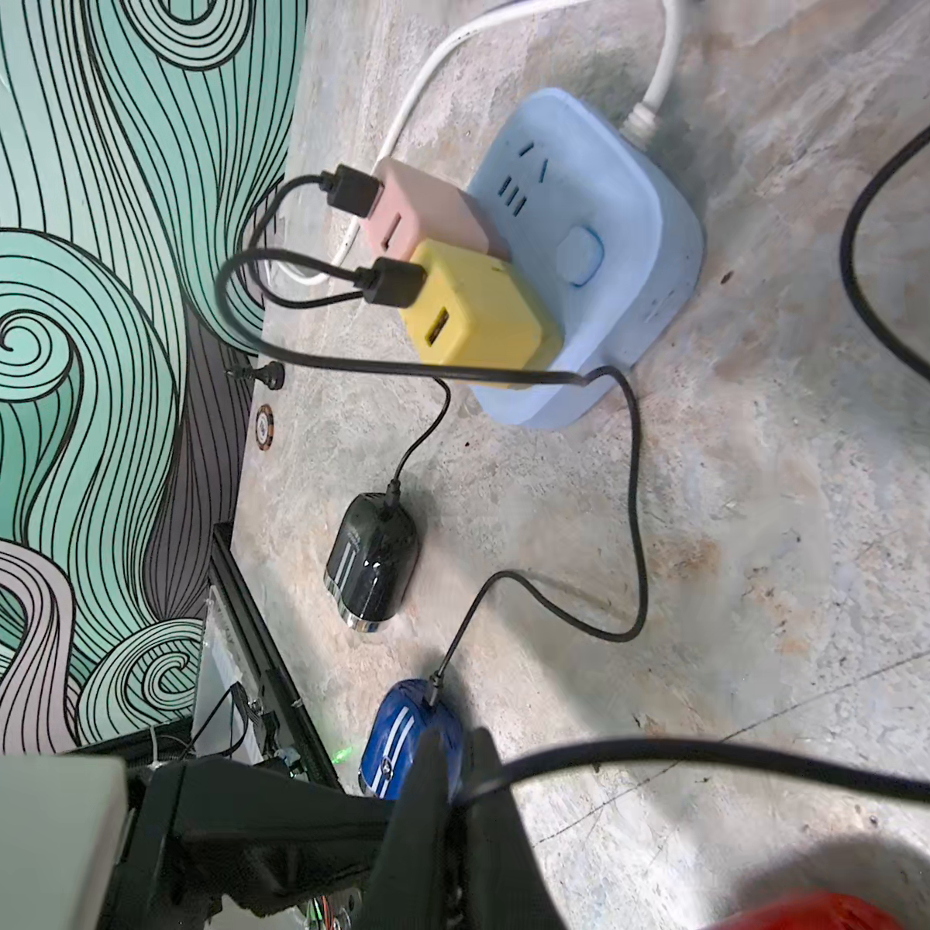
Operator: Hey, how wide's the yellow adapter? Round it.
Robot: Probably around 5 centimeters.
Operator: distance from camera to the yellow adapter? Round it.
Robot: About 16 centimeters from the camera.
